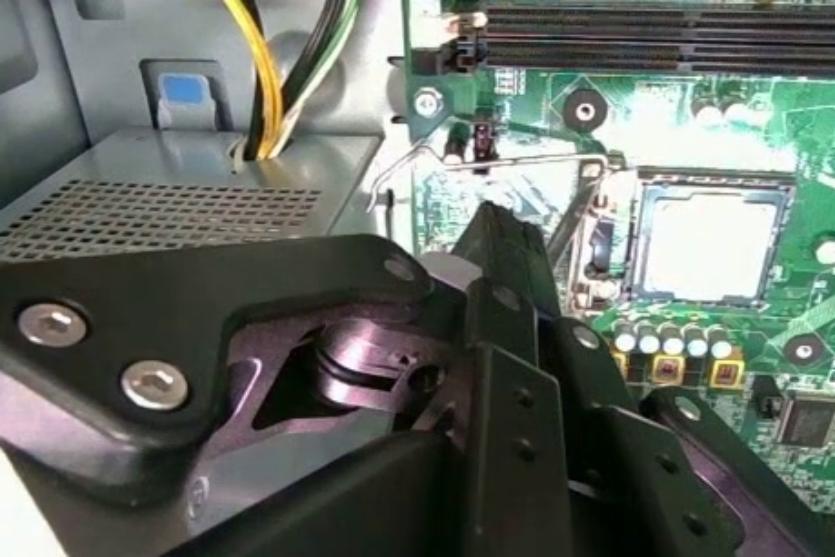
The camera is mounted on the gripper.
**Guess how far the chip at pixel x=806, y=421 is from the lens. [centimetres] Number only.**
24.0

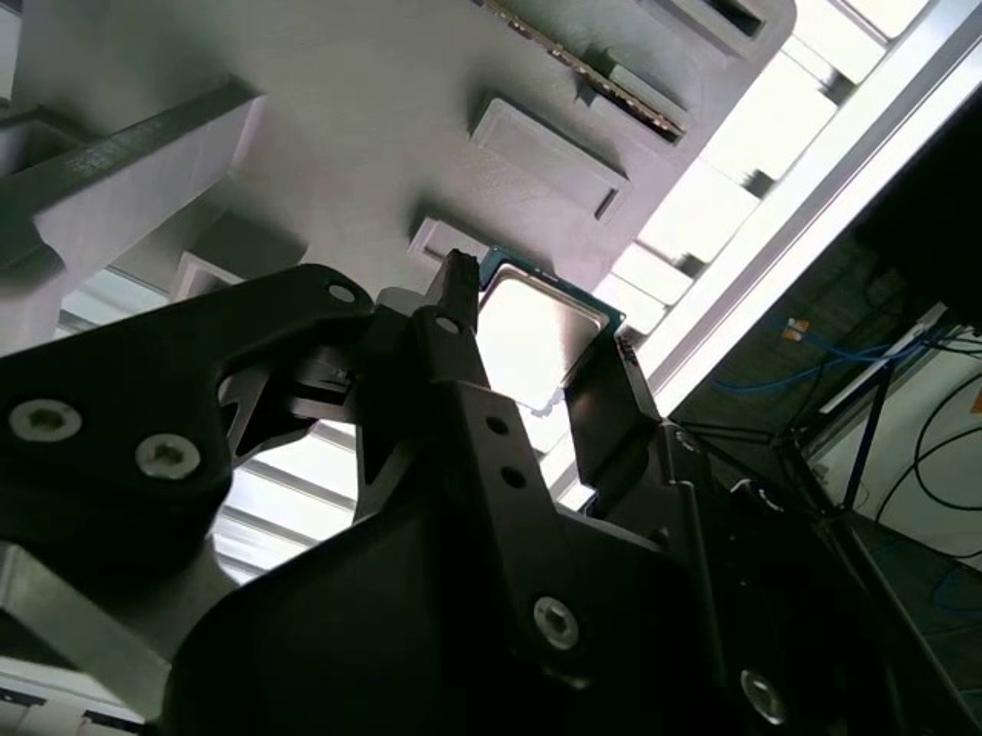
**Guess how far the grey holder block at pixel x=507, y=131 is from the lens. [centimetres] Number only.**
20.5

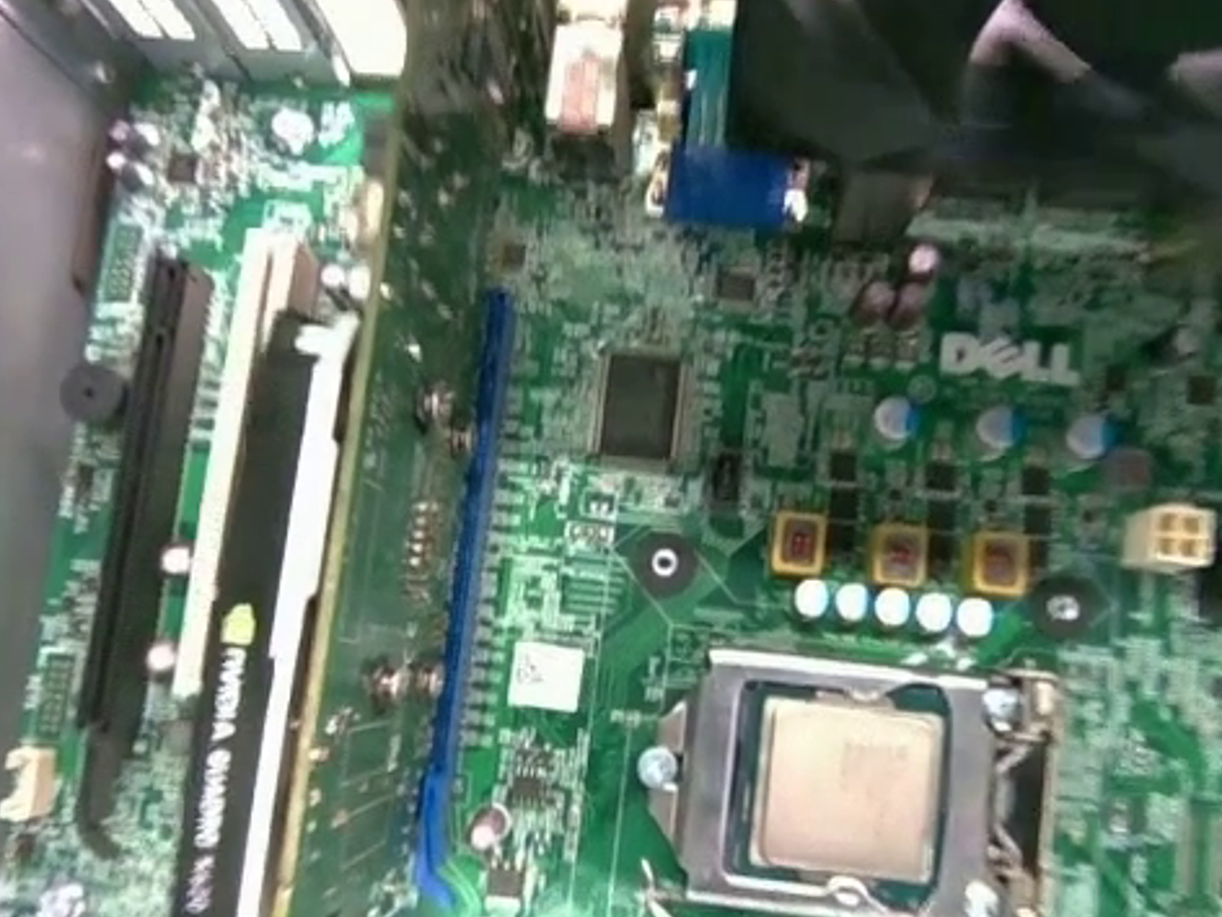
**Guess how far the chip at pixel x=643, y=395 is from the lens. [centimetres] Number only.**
19.6

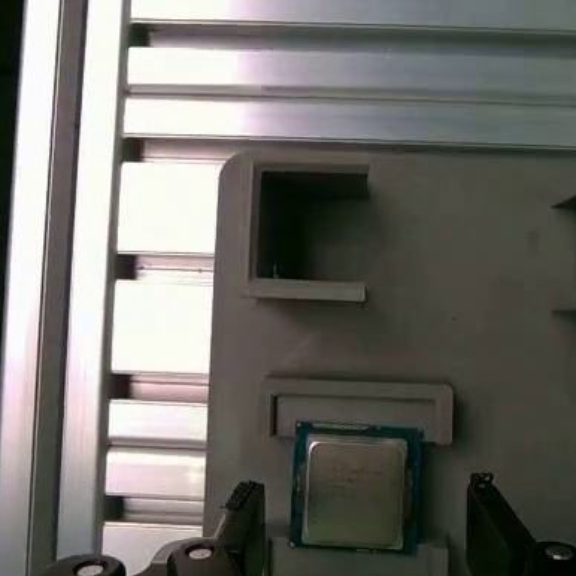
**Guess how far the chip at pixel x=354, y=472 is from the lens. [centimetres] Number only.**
17.2

